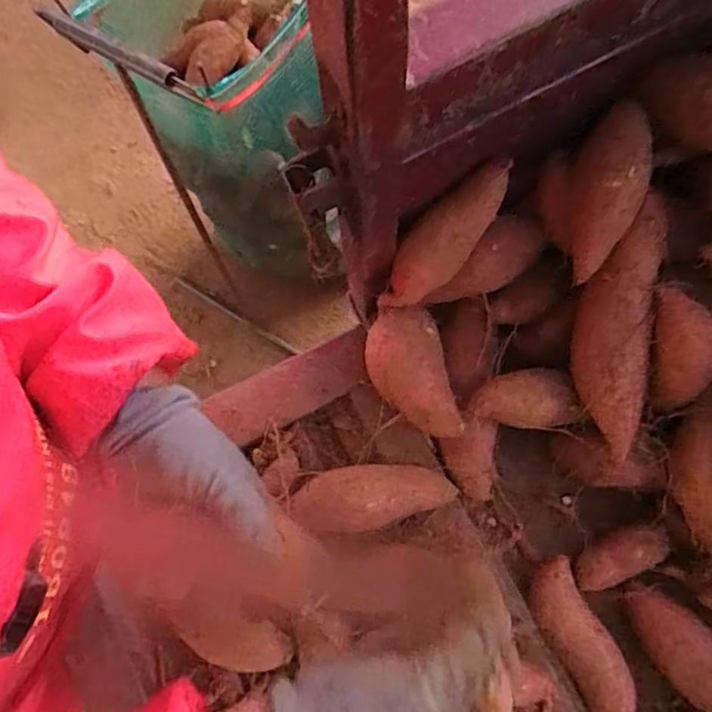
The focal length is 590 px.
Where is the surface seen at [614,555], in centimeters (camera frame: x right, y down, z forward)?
(23.0, 17.8, 52.8)

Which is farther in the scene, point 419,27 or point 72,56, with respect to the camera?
point 72,56

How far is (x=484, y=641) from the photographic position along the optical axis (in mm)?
304

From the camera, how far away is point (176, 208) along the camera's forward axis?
1404 millimetres

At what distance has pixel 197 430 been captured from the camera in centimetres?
37.0

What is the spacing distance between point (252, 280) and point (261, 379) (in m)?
0.74

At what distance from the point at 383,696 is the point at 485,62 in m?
0.31

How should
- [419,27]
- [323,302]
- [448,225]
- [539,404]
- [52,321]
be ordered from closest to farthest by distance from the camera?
[419,27] → [52,321] → [448,225] → [539,404] → [323,302]

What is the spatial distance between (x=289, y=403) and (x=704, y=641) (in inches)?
15.96

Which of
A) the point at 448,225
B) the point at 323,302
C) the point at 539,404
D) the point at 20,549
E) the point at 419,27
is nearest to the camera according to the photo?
the point at 20,549

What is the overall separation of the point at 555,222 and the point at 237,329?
0.95m

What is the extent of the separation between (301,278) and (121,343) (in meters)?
0.87

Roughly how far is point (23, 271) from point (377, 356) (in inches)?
10.84

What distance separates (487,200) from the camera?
0.44m

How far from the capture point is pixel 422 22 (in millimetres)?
283

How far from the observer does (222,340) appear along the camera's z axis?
1.36 metres

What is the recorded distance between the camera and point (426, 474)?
510mm

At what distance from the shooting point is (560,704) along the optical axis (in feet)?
1.65

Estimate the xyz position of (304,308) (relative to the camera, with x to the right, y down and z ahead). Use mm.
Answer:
(-109, -100, 1252)

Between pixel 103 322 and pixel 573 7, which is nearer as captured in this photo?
pixel 573 7

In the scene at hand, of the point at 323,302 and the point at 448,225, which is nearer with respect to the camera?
the point at 448,225

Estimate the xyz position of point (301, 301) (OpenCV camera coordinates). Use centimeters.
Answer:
(-11.5, -11.4, 124.6)

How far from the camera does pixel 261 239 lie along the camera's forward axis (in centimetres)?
102.8
